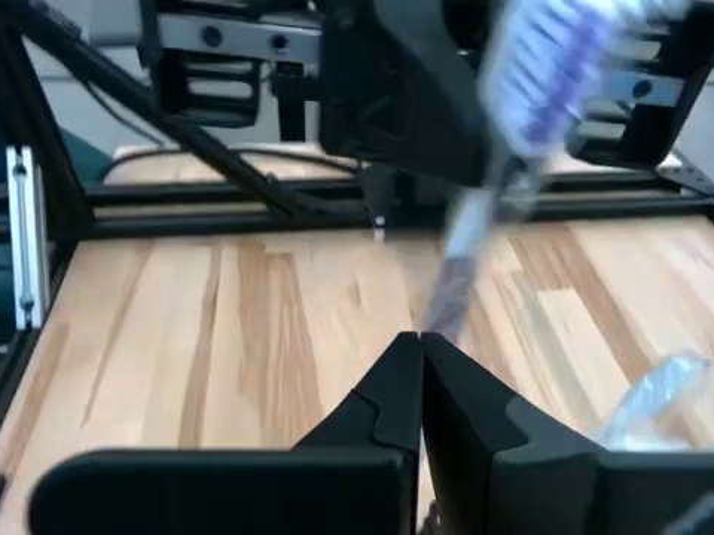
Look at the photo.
[INFO] the purple-and-white bristled toothbrush located at (494,164) z distance from camera: 9 centimetres
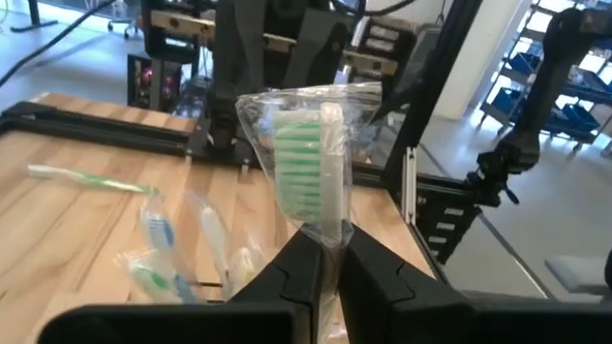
[INFO] the spot at pixel (605,76) z distance from camera: 425 centimetres
